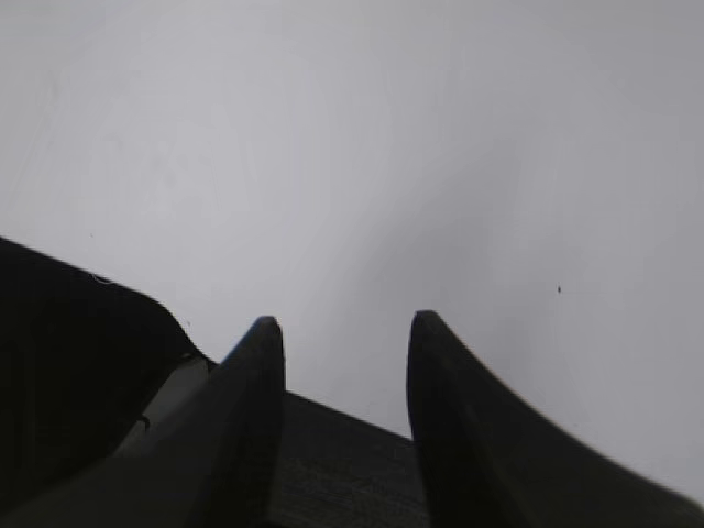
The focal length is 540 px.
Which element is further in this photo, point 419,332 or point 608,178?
point 608,178

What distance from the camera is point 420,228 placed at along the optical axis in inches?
13.66

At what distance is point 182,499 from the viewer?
2.35 inches

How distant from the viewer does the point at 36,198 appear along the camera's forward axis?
315mm

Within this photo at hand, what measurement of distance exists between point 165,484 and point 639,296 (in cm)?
37.9

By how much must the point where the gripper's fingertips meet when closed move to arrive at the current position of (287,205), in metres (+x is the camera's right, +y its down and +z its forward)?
(-0.040, -0.049, 0.213)

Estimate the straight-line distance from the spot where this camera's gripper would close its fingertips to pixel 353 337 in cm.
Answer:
23.0

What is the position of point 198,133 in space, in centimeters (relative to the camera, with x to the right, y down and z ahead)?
(-9.3, -6.6, 32.3)

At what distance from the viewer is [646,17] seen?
1.164ft

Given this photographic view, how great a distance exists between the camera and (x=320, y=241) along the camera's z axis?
339 mm

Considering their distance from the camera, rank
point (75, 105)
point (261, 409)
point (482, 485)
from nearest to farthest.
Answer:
point (482, 485)
point (261, 409)
point (75, 105)

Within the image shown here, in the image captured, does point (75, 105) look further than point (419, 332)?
Yes

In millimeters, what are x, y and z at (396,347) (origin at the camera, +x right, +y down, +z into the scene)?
(28, 67, 353)

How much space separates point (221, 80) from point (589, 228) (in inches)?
10.01

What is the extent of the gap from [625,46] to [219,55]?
0.259 m

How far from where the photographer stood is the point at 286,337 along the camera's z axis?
34.2 cm

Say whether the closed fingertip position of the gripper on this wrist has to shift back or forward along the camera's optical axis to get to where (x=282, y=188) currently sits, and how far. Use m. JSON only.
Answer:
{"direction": "forward", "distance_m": 0.211}

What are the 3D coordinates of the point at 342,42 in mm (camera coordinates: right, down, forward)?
(-7, -123, 329)

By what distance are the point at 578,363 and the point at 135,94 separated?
33.2 centimetres

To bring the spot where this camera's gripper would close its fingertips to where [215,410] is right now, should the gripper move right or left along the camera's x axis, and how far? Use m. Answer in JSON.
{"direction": "left", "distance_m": 0.020}

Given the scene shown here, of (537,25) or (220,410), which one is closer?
(220,410)

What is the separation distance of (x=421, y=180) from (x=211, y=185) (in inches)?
5.14

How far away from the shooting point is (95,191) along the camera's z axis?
319mm

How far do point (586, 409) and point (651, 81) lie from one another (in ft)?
0.739

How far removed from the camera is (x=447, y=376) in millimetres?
90

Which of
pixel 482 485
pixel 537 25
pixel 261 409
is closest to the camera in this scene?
pixel 482 485

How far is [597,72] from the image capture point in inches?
13.92
